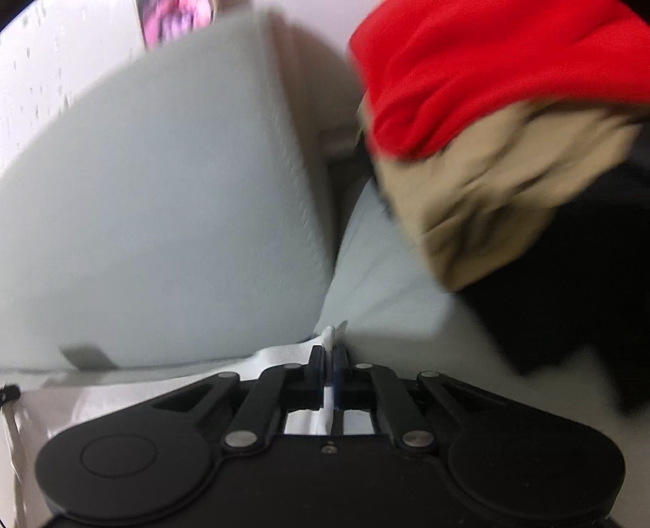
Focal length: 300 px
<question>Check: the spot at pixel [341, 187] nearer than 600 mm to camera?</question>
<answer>Yes.</answer>
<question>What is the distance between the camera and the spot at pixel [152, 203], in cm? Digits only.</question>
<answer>20.4</answer>
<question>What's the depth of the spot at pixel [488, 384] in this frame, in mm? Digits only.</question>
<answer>110</answer>
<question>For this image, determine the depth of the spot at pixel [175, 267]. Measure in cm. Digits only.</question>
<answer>22.7</answer>
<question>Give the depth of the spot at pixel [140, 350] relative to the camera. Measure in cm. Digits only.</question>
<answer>24.0</answer>
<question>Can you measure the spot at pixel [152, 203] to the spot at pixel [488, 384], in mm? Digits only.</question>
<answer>250</answer>
